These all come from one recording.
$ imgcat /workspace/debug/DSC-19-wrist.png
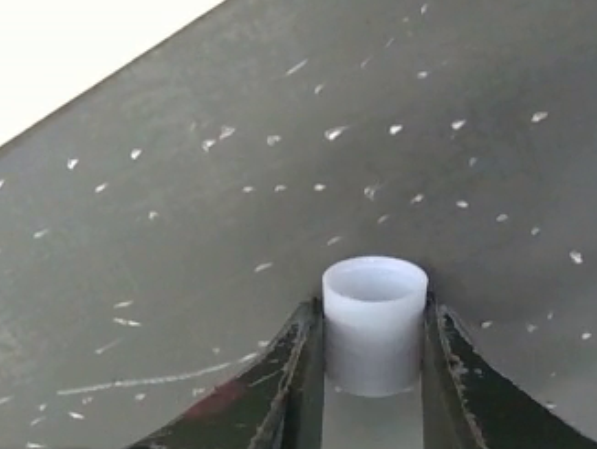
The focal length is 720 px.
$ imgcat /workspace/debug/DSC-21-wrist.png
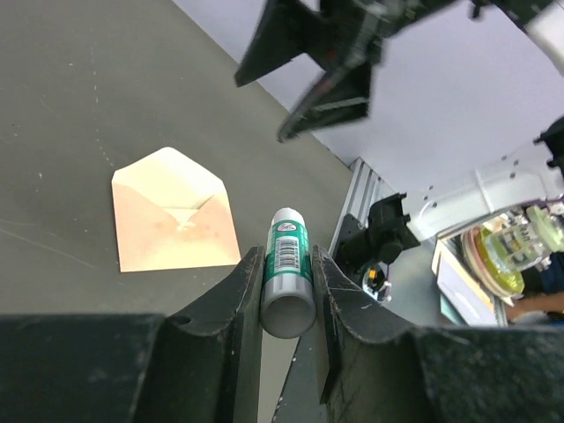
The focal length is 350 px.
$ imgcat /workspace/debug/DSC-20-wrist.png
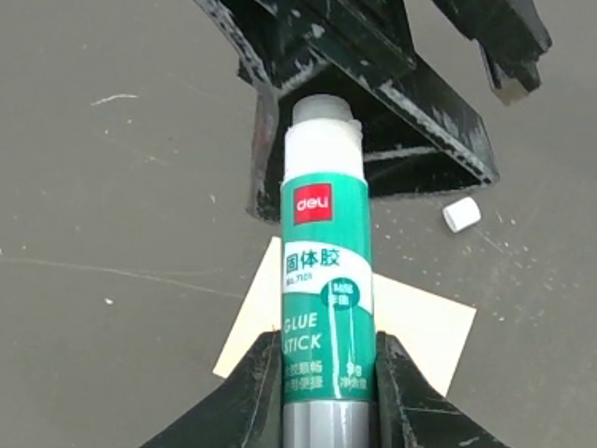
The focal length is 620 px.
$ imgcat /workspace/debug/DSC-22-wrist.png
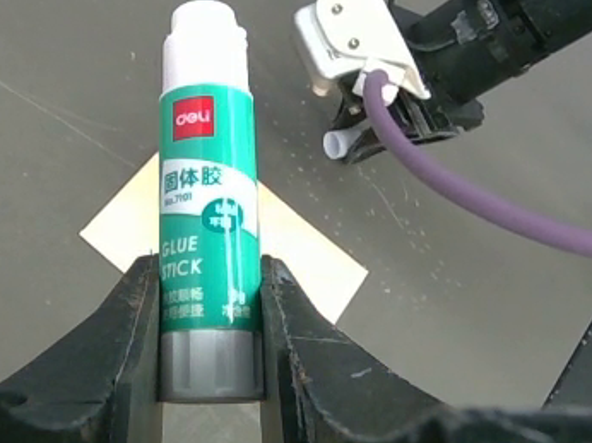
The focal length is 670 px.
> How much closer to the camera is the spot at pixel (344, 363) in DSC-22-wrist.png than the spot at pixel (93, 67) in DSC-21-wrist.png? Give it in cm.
39.5 centimetres
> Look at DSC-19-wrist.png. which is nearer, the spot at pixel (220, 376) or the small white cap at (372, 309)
The small white cap at (372, 309)
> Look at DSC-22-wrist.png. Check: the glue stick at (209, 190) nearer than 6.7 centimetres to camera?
Nope
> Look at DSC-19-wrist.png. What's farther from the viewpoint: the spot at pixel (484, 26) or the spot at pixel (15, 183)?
The spot at pixel (15, 183)
